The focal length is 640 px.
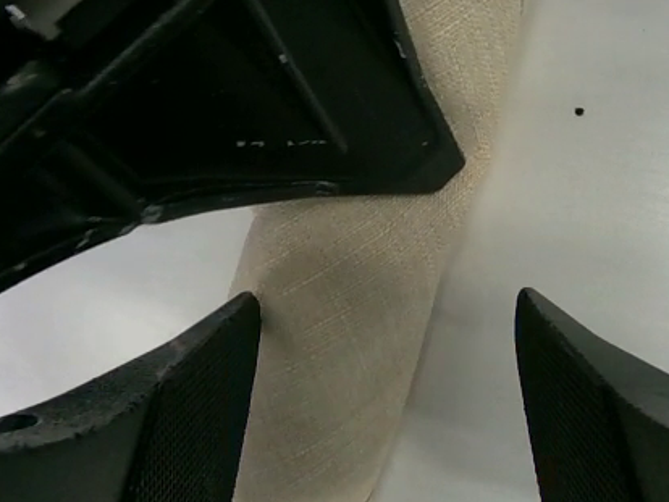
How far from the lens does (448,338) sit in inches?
6.85

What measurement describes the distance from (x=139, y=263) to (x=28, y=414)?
13.9cm

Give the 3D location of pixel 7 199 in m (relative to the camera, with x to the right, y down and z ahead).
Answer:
(-0.047, -0.008, 0.094)

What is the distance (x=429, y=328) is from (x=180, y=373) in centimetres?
9.1

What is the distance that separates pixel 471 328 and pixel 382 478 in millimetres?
52

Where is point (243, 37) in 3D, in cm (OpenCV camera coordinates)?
(-1.5, -3.6, 10.7)

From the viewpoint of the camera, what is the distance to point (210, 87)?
110mm

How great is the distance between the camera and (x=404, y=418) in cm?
18.1

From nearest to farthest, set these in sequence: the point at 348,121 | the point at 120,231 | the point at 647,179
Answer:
the point at 120,231, the point at 348,121, the point at 647,179

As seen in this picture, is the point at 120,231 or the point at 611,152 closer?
the point at 120,231

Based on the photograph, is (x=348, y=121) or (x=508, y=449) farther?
(x=508, y=449)

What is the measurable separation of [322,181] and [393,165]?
0.72 inches

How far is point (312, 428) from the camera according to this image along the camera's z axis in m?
0.163

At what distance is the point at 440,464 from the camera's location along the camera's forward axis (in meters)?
0.175

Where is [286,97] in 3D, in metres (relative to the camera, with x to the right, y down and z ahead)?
(-0.009, -0.029, 0.119)

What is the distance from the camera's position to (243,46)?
0.108 metres

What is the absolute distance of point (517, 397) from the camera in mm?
166

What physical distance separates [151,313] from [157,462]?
13.5 cm

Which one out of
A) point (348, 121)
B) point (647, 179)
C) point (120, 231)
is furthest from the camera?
point (647, 179)

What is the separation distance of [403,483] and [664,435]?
4.77 inches

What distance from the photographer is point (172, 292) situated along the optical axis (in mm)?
217

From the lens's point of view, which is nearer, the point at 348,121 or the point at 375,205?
the point at 348,121

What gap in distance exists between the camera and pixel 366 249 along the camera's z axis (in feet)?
0.500
